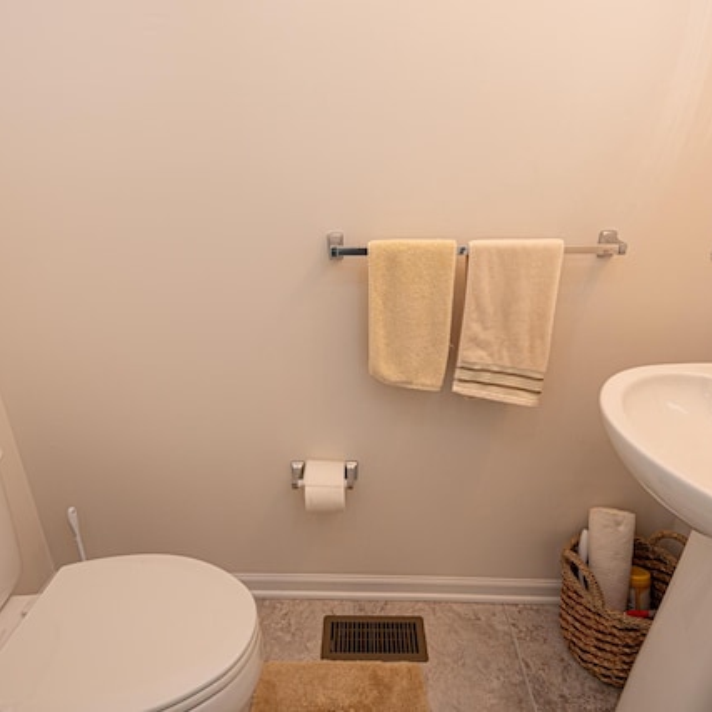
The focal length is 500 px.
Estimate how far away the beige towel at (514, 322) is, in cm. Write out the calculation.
Opposite edges: (517, 239), (496, 401)
Real span: about 37.4 cm
Apparent span = sqrt((517 - 496)^2 + (401 - 239)^2) = 163 px
Distance from the camera = focal length * real span / apparent span = 500 * 37.4 / 163 = 114.7 cm
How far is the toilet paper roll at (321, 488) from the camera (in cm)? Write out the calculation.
Opposite edges: (323, 460), (323, 511)
Real span: about 13.7 cm
Apparent span = 511 - 460 = 51 px
Distance from the camera = focal length * real span / apparent span = 500 * 13.7 / 51 = 134.3 cm
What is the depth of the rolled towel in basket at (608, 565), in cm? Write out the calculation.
Opposite edges: (616, 508), (608, 606)
Real span: about 26.0 cm
Apparent span = sqrt((616 - 608)^2 + (606 - 508)^2) = 98 px
Distance from the camera = focal length * real span / apparent span = 500 * 26.0 / 98 = 132.7 cm
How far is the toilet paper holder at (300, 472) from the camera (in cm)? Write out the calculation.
Opposite edges: (291, 474), (358, 474)
Real span: about 18.6 cm
Apparent span = 358 - 291 = 67 px
Distance from the camera = focal length * real span / apparent span = 500 * 18.6 / 67 = 138.8 cm
